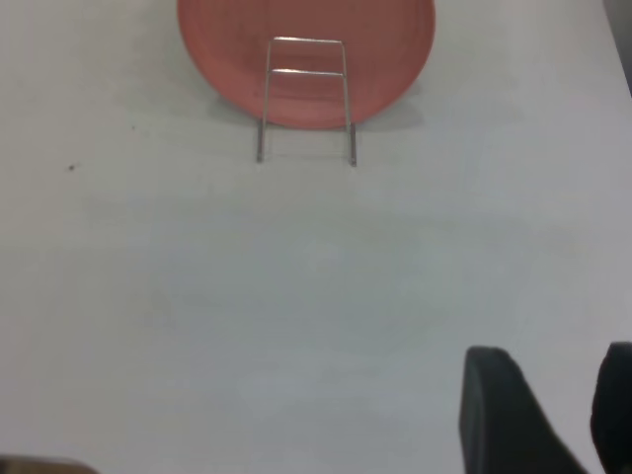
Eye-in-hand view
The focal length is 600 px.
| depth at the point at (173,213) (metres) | 0.515 |
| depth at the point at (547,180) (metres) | 0.541 |
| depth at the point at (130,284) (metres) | 0.481 |
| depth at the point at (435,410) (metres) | 0.433 |
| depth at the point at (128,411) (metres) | 0.429 |
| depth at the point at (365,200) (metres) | 0.526 |
